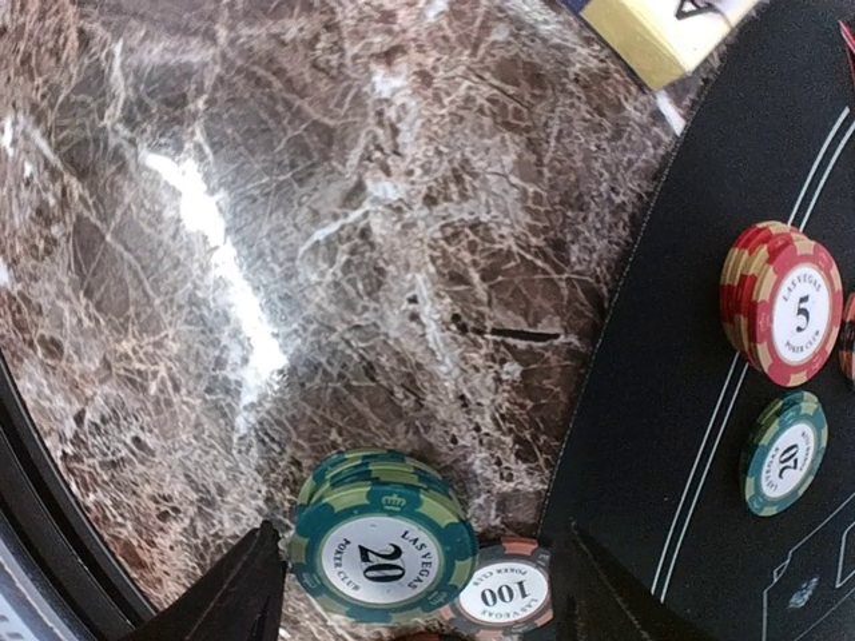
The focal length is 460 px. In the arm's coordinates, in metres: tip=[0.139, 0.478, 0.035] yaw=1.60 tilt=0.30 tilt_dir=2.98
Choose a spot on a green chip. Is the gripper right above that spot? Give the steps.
Green chip: at (786, 453)
Going straight down, the gripper lands at: (417, 553)
Offset right in the image ≈ 0.115 m
Offset up in the image ≈ 0.008 m
Image right, in the arm's axes = (cos(yaw), sin(yaw)) = (cos(1.60), sin(1.60)) = (-0.029, 1.000)
Image up, in the arm's axes = (-sin(yaw), cos(yaw)) = (-1.000, -0.029)
Move = offset right × image right + offset up × image up = 0.115 × (-0.029, 1.000) + 0.008 × (-1.000, -0.029) = (-0.011, 0.115) m
Goal = tip + move = (0.139, 0.478) + (-0.011, 0.115) = (0.128, 0.593) m
Length of the move = √((-0.011)² + 0.115²) = 0.116 m
Lined up (within 0.02 m)? 0.116 ≥ 0.02, so no
